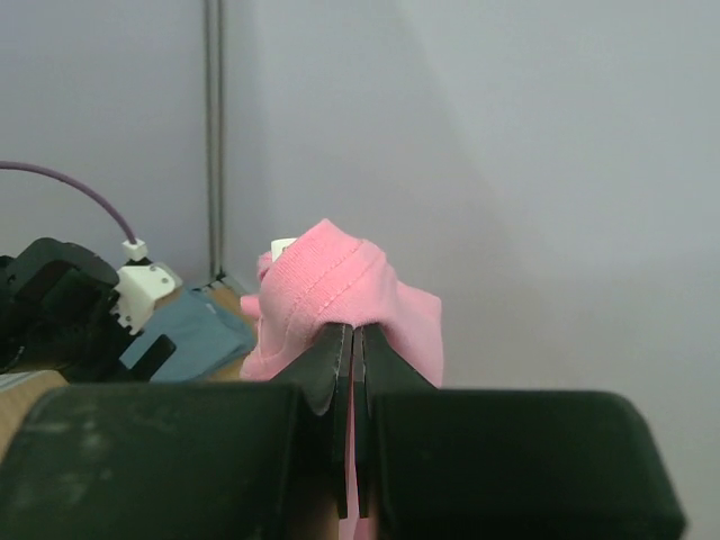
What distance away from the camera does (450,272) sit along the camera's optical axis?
0.632 meters

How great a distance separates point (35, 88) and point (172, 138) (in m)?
0.222

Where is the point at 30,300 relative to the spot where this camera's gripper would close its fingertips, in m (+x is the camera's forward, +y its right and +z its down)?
(0.210, -0.270, 0.008)

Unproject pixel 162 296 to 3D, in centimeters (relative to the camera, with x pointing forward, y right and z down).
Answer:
(45.3, -20.6, 2.8)

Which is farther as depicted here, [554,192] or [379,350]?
[554,192]

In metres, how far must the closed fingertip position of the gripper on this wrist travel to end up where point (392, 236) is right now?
0.535

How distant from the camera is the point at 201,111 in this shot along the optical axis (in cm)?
80.8

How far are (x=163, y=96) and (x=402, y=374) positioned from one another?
79.6cm

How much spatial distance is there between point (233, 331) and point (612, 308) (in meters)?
0.654

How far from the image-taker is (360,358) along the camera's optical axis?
0.101 metres

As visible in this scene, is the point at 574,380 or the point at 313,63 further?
the point at 313,63

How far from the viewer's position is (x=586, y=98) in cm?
44.8

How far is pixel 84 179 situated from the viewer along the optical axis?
0.711m

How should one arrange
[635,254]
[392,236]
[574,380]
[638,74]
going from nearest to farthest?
[638,74] < [635,254] < [574,380] < [392,236]

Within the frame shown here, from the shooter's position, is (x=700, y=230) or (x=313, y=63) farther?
(x=313, y=63)

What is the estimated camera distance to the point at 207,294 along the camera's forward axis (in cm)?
99.5

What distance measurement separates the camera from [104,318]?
1.382 feet

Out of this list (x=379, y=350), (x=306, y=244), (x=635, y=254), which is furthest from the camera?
(x=635, y=254)

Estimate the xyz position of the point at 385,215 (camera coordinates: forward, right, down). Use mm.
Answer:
(671, 36, -82)

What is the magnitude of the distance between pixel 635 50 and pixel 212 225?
0.818 m

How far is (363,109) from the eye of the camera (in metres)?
0.627

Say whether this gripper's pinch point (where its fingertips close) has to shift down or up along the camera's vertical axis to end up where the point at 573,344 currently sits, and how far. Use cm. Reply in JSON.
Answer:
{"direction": "down", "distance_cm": 7.7}

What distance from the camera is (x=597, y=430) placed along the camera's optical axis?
3.2 cm

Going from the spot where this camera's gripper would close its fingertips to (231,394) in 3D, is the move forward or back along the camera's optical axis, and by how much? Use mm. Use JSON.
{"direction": "back", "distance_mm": 116}

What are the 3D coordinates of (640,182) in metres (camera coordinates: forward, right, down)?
(0.444, 0.284, -0.088)

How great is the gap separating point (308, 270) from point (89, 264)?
1.120 feet

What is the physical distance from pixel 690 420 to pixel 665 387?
1.71 inches
